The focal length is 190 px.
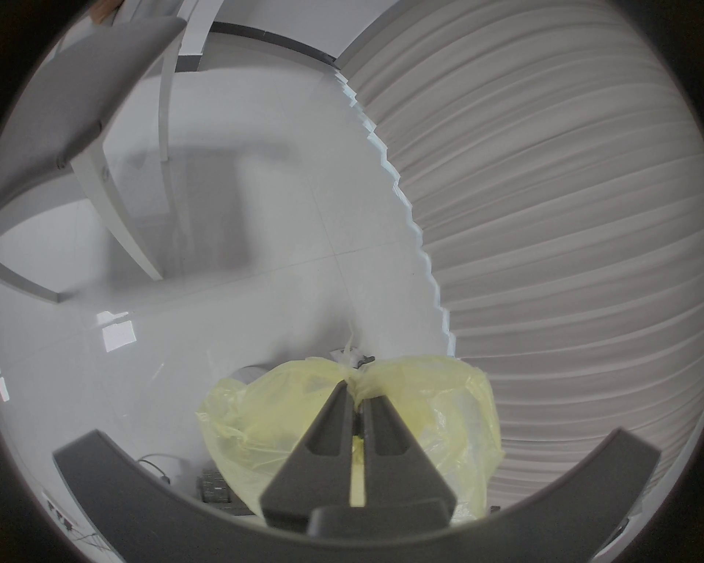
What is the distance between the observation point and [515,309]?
2.805 ft

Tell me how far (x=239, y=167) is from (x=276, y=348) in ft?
1.970

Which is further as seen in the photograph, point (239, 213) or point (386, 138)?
point (386, 138)

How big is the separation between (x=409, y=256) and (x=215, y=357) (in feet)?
3.274

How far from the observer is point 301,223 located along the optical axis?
25.38 inches

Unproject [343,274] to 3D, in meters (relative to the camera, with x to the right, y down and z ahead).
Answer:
(-0.029, -0.030, 0.720)

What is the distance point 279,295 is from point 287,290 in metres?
0.031

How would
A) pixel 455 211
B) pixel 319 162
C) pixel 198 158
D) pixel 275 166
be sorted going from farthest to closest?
1. pixel 455 211
2. pixel 319 162
3. pixel 275 166
4. pixel 198 158

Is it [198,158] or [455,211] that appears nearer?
[198,158]

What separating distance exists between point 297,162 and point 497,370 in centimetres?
158.3

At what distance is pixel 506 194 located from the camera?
0.764m

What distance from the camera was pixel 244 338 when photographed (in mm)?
455

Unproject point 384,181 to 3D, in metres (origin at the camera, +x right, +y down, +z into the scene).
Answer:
(0.207, -0.622, 1.084)

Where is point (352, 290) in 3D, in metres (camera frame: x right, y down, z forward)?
(0.003, 0.033, 0.732)

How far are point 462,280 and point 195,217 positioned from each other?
1300 millimetres

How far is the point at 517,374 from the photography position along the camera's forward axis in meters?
0.870

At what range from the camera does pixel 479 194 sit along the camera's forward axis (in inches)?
32.74

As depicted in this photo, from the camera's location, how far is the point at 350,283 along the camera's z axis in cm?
73.4

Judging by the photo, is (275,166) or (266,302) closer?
(266,302)

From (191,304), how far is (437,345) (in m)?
1.217

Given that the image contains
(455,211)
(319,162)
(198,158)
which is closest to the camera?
(198,158)

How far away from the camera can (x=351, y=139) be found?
3.196 ft

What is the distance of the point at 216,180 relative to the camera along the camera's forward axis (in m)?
0.468
